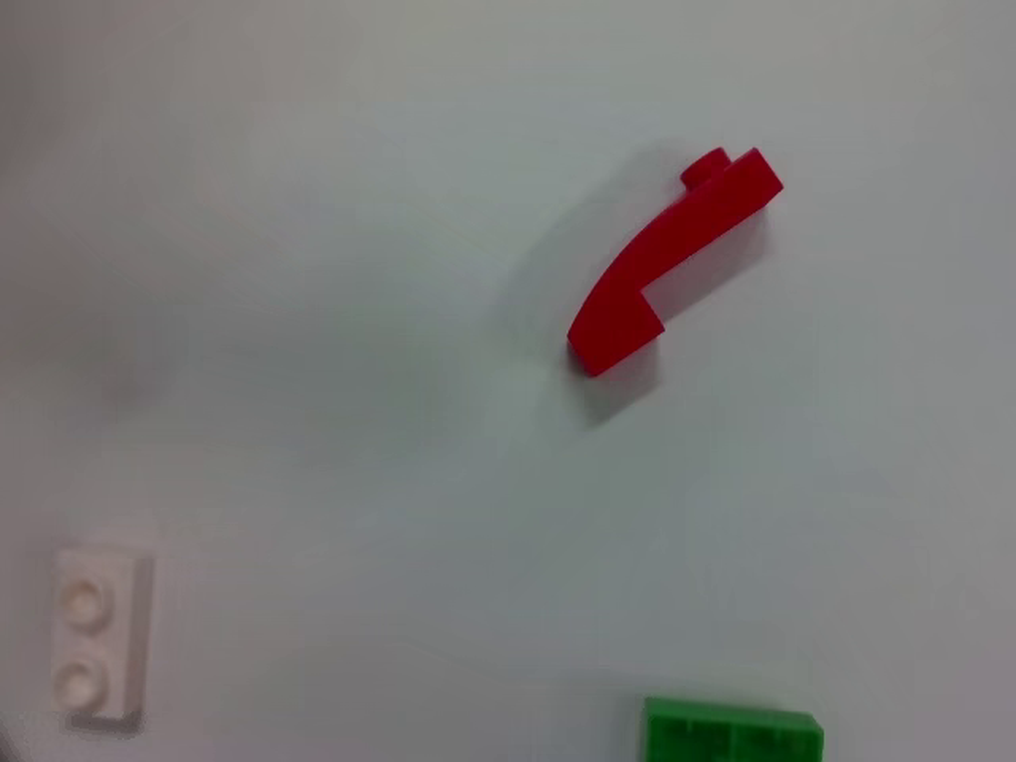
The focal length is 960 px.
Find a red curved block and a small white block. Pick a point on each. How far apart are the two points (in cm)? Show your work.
Red curved block: at (615, 324), depth ≈ 17.4 cm
Small white block: at (103, 583), depth ≈ 18.5 cm
Gap across the image ≈ 10.7 cm
Depth gap = 18.5 − 17.4 = 1.1 cm
Total distance = √(gap across the image² + depth gap²) = √(10.7² + 1.1²) = 10.8 cm
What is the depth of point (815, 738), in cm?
17.5
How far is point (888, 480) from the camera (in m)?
0.183
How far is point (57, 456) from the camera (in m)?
0.194
